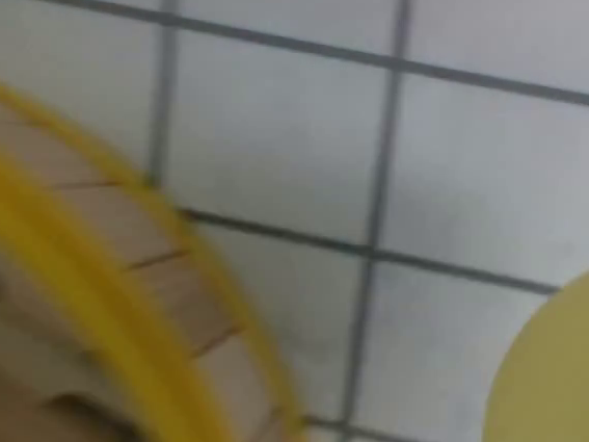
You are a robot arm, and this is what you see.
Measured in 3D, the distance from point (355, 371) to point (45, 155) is 3.1in.
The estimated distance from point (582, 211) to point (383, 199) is 1.6in.
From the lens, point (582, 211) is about 7.5in away.
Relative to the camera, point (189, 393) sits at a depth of 5.8in.
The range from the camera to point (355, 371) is 8.0in.
